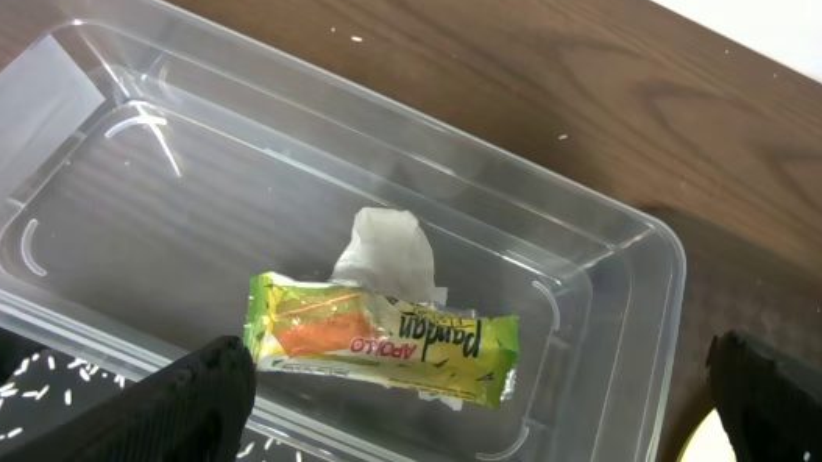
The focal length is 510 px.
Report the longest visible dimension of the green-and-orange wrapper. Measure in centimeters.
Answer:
13
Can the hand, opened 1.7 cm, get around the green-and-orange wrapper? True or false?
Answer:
false
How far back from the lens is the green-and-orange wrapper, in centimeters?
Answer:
24
